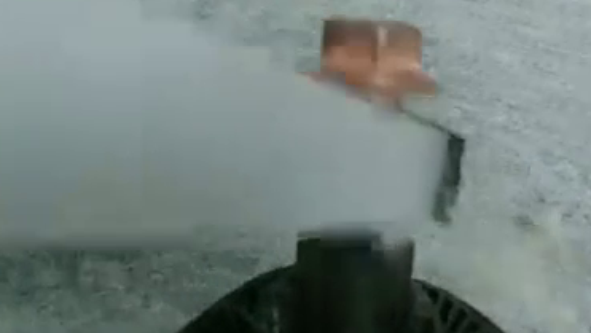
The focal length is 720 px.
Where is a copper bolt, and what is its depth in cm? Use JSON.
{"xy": [371, 54], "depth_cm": 9.6}
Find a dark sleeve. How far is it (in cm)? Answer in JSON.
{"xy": [348, 292], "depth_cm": 11.0}
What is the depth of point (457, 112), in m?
0.35
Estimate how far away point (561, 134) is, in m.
0.34
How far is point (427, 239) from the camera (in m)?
0.28
